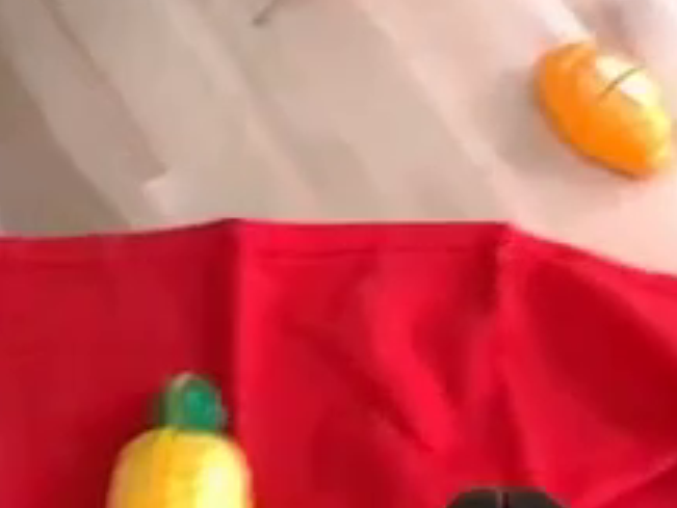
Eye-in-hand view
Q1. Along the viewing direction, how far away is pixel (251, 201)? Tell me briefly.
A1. It's roughly 17.6 in from the lens.

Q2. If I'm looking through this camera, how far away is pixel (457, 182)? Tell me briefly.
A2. Looks like 17.9 in.

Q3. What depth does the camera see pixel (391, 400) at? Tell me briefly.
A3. Looks like 15.8 in.

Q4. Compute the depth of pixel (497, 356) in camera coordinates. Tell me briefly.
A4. Close to 16.2 in.

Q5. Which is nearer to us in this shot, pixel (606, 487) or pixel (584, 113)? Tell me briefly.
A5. Pixel (606, 487).

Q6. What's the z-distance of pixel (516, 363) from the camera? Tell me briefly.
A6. Pixel (516, 363) sits about 16.2 in away.

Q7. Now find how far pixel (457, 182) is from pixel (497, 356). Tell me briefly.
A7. Approximately 3.4 in.

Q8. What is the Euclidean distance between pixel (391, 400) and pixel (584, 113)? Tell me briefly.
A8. Roughly 6.2 in in a straight line.

